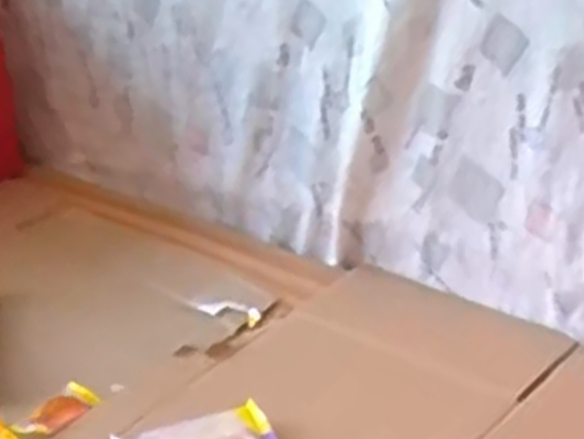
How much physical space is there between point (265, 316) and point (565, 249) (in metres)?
0.262

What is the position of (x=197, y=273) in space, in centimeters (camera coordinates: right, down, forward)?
(-9.7, 5.5, 102.9)

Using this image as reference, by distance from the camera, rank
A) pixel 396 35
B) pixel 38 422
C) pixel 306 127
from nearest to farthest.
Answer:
1. pixel 38 422
2. pixel 396 35
3. pixel 306 127

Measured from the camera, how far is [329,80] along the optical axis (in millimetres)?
966

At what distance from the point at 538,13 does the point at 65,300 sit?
502mm

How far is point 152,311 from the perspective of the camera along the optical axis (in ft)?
3.172

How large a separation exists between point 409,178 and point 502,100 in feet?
0.382

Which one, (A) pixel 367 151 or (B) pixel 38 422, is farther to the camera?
(A) pixel 367 151

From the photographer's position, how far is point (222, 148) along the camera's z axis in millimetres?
1058

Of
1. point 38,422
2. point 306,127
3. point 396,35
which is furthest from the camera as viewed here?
point 306,127

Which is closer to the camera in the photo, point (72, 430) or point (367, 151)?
point (72, 430)

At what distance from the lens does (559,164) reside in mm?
847

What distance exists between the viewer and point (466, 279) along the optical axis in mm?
942

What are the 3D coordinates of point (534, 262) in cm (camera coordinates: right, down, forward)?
(20.2, 3.8, 89.7)

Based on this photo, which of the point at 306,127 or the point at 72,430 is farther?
the point at 306,127

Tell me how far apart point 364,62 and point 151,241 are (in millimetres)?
328

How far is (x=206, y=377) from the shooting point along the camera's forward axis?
2.797ft

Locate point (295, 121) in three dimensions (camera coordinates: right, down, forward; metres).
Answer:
(0.001, -0.094, 1.010)

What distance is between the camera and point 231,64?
1.030 meters

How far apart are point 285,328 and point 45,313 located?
236 millimetres

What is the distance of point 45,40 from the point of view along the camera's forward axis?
45.68 inches

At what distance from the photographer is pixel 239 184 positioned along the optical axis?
1.058 meters

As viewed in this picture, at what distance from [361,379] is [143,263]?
29.4 centimetres
